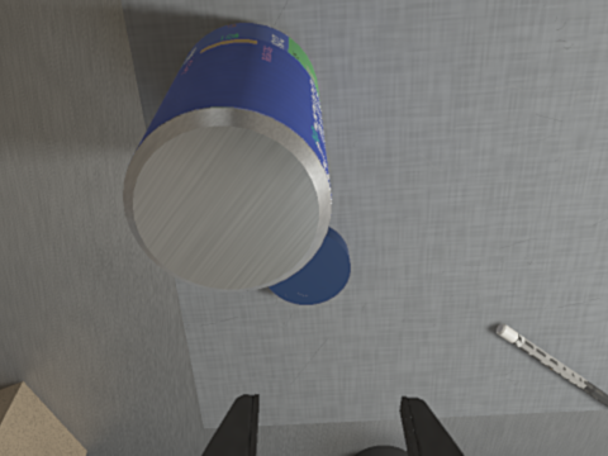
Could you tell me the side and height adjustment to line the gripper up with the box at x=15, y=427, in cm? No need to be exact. 17 centimetres left; 19 centimetres down
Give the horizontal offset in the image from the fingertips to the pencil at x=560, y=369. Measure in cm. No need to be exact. 16 centimetres right
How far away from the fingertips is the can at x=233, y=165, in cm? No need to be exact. 8 centimetres
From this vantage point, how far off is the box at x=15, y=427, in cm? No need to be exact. 37 centimetres
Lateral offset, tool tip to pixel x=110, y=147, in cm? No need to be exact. 10 centimetres left
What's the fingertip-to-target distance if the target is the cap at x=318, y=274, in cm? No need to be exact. 20 centimetres
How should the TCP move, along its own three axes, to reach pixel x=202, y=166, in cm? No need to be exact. 4 centimetres left; 2 centimetres up; 7 centimetres forward
